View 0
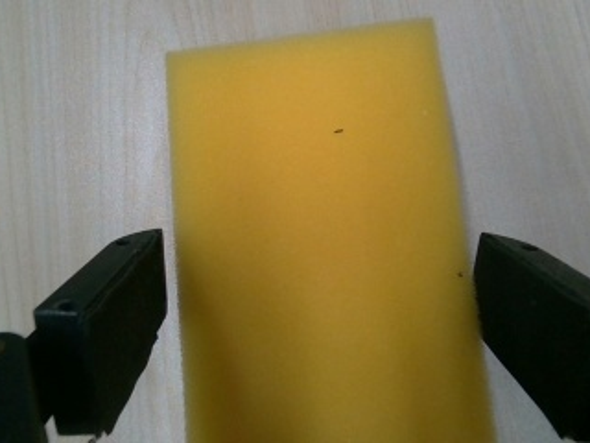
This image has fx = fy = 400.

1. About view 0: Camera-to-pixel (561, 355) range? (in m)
Approximately 0.069 m.
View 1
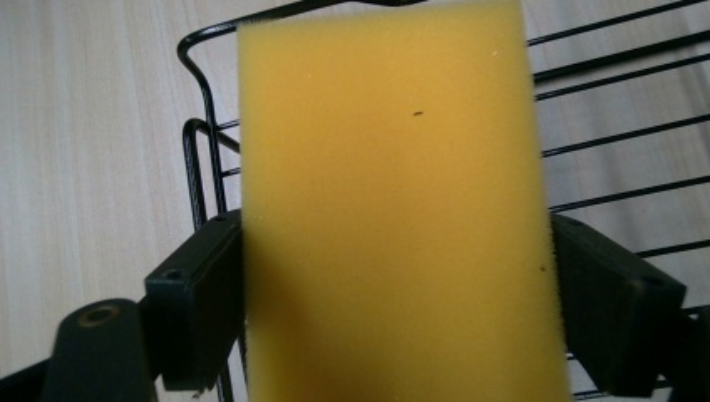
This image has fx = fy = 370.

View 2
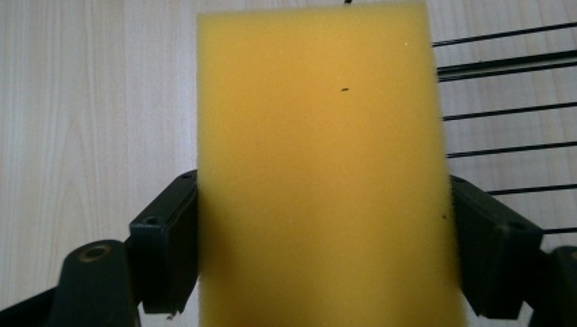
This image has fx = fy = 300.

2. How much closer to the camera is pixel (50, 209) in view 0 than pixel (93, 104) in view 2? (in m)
0.054 m.
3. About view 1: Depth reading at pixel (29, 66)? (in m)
Approximately 0.188 m.
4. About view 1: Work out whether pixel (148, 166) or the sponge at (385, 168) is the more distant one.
Pixel (148, 166).
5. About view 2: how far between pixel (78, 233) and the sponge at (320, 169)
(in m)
Approximately 0.177 m.
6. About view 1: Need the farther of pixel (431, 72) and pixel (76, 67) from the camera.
Pixel (76, 67).
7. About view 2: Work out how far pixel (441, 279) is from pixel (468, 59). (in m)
Approximately 0.145 m.
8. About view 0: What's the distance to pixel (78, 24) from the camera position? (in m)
Approximately 0.144 m.
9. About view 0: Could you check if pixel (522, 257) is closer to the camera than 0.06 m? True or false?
False.
